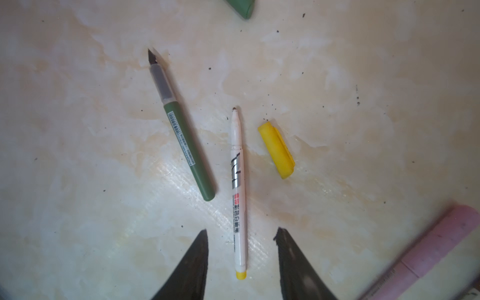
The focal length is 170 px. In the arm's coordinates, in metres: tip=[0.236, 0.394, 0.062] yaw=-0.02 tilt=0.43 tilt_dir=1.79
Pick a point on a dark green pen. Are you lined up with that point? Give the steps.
Dark green pen: at (182, 135)
Going straight down, the gripper lands at: (246, 207)
Error right in the image ~ -0.050 m
Error up in the image ~ 0.054 m
Image right, in the arm's axes = (cos(yaw), sin(yaw)) = (cos(-0.02), sin(-0.02)) = (1.000, -0.020)
Image up, in the arm's axes = (-sin(yaw), cos(yaw)) = (0.020, 1.000)
Move = error right * image right + error up * image up = -0.050 * (1.000, -0.020) + 0.054 * (0.020, 1.000) = (-0.049, 0.055) m
Target = tip + move = (0.236, 0.394) + (-0.049, 0.055) = (0.187, 0.449) m
Distance to move = sqrt((-0.049)**2 + 0.055**2) = 0.074 m
Lined up (within 0.02 m)? 0.074 >= 0.02, so no
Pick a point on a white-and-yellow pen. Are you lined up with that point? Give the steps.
White-and-yellow pen: at (238, 182)
Going straight down, the gripper lands at: (246, 207)
Error right in the image ~ -0.005 m
Error up in the image ~ 0.019 m
Image right, in the arm's axes = (cos(yaw), sin(yaw)) = (cos(-0.02), sin(-0.02)) = (1.000, -0.020)
Image up, in the arm's axes = (-sin(yaw), cos(yaw)) = (0.020, 1.000)
Move = error right * image right + error up * image up = -0.005 * (1.000, -0.020) + 0.019 * (0.020, 1.000) = (-0.005, 0.019) m
Target = tip + move = (0.236, 0.394) + (-0.005, 0.019) = (0.231, 0.413) m
Distance to move = sqrt((-0.005)**2 + 0.019**2) = 0.01965 m
Lined up (within 0.02 m)? 0.01965 < 0.02, so yes
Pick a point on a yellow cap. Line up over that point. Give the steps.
Yellow cap: at (276, 150)
Going straight down, the gripper lands at: (246, 207)
Error right in the image ~ 0.023 m
Error up in the image ~ 0.042 m
Image right, in the arm's axes = (cos(yaw), sin(yaw)) = (cos(-0.02), sin(-0.02)) = (1.000, -0.020)
Image up, in the arm's axes = (-sin(yaw), cos(yaw)) = (0.020, 1.000)
Move = error right * image right + error up * image up = 0.023 * (1.000, -0.020) + 0.042 * (0.020, 1.000) = (0.024, 0.042) m
Target = tip + move = (0.236, 0.394) + (0.024, 0.042) = (0.260, 0.436) m
Distance to move = sqrt(0.024**2 + 0.042**2) = 0.048 m
Lined up before moving (within 0.02 m)? 0.048 >= 0.02, so no
